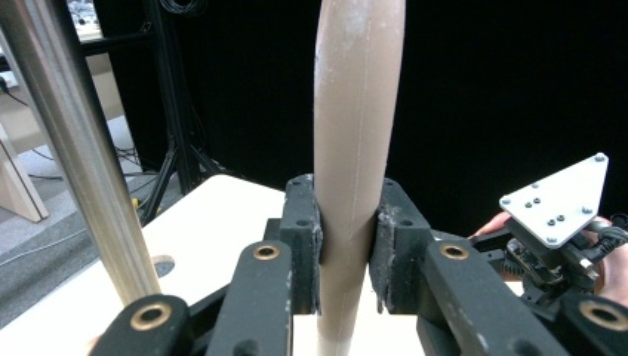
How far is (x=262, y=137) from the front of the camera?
1.282 metres

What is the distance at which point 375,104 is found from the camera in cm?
7.3

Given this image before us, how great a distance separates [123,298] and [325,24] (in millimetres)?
149

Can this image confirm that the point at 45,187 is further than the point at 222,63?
Yes

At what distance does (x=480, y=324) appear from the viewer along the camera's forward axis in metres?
0.052

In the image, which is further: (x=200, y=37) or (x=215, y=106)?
(x=215, y=106)

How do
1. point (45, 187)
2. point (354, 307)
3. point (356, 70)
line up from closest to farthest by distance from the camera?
point (356, 70)
point (354, 307)
point (45, 187)

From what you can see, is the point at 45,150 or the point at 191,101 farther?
the point at 45,150

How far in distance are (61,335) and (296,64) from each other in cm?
92.4

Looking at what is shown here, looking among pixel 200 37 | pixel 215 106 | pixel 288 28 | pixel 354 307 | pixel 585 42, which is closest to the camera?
pixel 354 307

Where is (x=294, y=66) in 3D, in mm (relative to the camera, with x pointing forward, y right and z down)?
(1074, -68, -375)

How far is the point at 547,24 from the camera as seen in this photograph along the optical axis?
2.535 ft

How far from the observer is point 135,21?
1.115 meters

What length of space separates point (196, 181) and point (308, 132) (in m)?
0.629

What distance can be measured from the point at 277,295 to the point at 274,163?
1279 mm

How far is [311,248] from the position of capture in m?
0.080

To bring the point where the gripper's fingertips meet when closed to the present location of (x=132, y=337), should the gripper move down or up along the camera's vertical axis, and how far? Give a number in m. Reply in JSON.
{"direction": "down", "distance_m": 0.018}

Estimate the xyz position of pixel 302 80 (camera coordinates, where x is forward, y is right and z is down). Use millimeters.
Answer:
(1087, -39, -329)

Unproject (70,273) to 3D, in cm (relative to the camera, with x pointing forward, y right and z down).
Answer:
(119.7, -91.6, 35.8)

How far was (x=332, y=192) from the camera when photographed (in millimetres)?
85

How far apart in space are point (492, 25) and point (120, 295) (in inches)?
38.34

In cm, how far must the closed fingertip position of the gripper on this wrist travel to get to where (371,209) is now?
2.6

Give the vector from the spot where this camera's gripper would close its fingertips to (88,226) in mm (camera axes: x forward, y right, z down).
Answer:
(10, -97, 11)

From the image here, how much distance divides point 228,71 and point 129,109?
43.9 cm

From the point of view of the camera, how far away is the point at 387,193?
0.331ft

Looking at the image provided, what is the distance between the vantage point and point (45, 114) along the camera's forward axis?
0.100m

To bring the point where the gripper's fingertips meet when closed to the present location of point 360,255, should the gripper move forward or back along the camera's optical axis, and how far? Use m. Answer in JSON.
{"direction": "back", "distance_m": 0.019}
